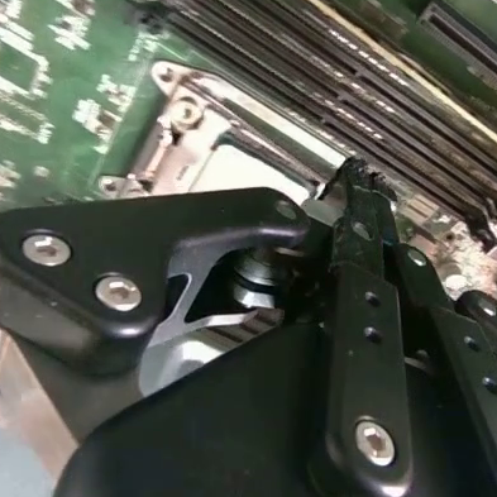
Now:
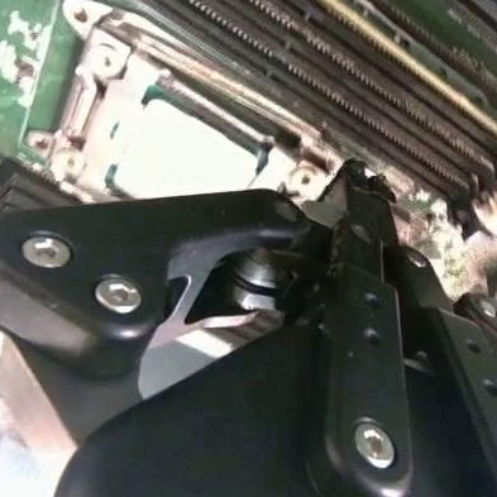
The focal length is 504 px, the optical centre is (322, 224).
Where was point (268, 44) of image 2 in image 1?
[324, 96]
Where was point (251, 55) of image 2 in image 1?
[309, 105]
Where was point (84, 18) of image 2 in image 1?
[168, 78]
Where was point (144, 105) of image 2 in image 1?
[213, 150]
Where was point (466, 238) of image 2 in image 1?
[484, 253]
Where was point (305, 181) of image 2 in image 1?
hidden
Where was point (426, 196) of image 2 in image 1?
[448, 219]
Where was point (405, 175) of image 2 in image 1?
[431, 201]
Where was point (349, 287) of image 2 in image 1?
on the gripper
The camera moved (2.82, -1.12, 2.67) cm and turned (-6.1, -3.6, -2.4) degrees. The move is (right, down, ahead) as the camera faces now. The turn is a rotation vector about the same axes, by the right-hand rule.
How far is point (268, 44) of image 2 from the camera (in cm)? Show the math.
Same point in image 1: (324, 96)
Lens distortion: small
With the camera's turn undone = (324, 96) rotated by (6.1, 3.6, 2.4) degrees = (363, 38)
Disparity in x = 363 - 268 = 95 px
Pixels from centre = 363 - 322 = 41 px
Depth = (focal length * move right - pixels from centre * move ahead) / disparity = (504 * 2.82 - 41 * 2.67) / 95 = (1421.28 - 109.47) / 95 = 1311.81 / 95 = 13.8 cm
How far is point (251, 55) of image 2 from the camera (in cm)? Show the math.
Same point in image 1: (309, 105)
Lens distortion: small
With the camera's turn undone = (309, 105) rotated by (6.1, 3.6, 2.4) degrees = (347, 47)
Disparity in x = 347 - 251 = 96 px
Pixels from centre = 347 - 322 = 25 px
Depth = (focal length * move right - pixels from centre * move ahead) / disparity = (504 * 2.82 - 25 * 2.67) / 96 = (1421.28 - 66.75) / 96 = 1354.53 / 96 = 14.1 cm
